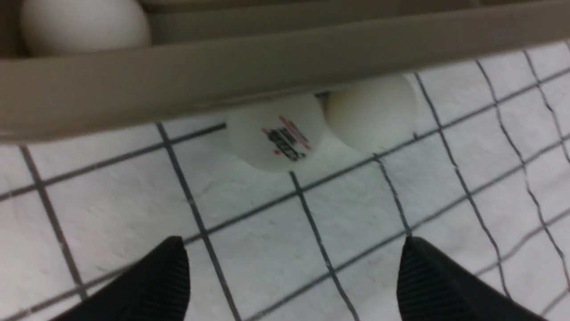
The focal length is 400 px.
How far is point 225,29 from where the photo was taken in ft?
0.611

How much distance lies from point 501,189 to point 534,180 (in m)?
0.030

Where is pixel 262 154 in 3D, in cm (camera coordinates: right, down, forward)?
(-0.9, -0.5, 15.5)

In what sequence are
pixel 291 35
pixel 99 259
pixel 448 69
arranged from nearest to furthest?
pixel 291 35 < pixel 99 259 < pixel 448 69

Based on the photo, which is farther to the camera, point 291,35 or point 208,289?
point 208,289

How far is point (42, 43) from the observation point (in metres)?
0.127

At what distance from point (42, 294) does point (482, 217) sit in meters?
0.216

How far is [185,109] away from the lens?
0.083 meters

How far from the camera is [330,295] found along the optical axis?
0.601 ft

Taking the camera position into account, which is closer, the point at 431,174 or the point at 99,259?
the point at 99,259

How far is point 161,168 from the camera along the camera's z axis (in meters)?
0.164

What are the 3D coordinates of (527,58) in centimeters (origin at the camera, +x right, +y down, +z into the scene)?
(16.2, -7.2, 27.2)

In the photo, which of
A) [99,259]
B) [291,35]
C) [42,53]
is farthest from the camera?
[99,259]

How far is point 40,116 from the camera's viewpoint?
72 millimetres

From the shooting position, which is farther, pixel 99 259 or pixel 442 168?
pixel 442 168

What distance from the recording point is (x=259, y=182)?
0.180 m

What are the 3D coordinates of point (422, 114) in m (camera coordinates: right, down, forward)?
(0.076, -0.029, 0.226)

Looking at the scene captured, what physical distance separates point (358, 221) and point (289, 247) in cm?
3.9

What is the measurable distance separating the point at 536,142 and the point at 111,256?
256 millimetres

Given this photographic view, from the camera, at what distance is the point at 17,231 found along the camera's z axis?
141 millimetres

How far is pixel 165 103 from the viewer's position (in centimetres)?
8.1

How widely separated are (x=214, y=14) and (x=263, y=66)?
0.110 metres

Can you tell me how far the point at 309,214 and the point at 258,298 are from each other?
4.4 centimetres
